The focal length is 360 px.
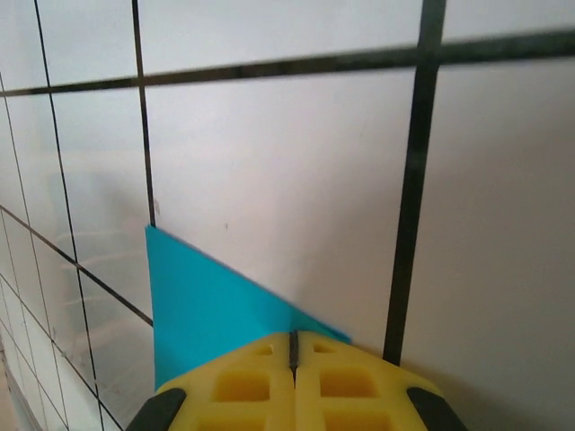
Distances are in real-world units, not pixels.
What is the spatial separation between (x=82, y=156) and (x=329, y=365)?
16.1cm

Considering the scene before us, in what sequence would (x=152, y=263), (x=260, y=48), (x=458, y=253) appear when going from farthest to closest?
(x=152, y=263)
(x=260, y=48)
(x=458, y=253)

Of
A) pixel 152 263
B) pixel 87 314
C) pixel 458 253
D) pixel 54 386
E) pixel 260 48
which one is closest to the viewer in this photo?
pixel 458 253

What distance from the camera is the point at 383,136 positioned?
6.8cm

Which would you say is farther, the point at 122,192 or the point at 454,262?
the point at 122,192

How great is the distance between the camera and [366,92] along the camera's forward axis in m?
0.068

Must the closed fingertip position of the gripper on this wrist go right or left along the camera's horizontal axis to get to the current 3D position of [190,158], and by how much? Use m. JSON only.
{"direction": "left", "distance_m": 0.032}

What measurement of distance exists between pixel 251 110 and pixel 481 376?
3.00 inches

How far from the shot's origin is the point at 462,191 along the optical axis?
60 millimetres

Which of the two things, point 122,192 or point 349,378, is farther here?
point 122,192

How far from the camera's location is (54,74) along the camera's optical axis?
17.6 cm

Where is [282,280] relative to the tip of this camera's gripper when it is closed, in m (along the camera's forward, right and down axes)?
(0.002, -0.003, -0.018)

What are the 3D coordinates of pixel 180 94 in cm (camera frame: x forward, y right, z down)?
(10.9, -3.3, -3.8)

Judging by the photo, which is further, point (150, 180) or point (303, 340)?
point (150, 180)

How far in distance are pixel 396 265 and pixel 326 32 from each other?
49mm

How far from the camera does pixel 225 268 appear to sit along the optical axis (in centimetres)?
11.0

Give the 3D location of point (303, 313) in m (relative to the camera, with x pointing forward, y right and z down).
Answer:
(0.092, 0.004, 0.024)

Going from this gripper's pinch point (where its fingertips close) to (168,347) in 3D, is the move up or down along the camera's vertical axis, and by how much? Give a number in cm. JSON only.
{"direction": "down", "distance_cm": 2.0}

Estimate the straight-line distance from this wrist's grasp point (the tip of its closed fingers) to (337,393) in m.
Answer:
0.022

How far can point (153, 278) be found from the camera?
0.146m

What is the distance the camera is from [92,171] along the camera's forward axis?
0.168m

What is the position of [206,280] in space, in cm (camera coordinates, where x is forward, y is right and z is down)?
(11.9, -2.7, 2.1)

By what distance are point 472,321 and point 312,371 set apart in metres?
0.031

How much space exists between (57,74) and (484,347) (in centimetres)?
20.9

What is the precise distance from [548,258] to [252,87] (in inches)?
2.79

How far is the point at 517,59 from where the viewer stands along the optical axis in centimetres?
5.2

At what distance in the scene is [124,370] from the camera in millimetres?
194
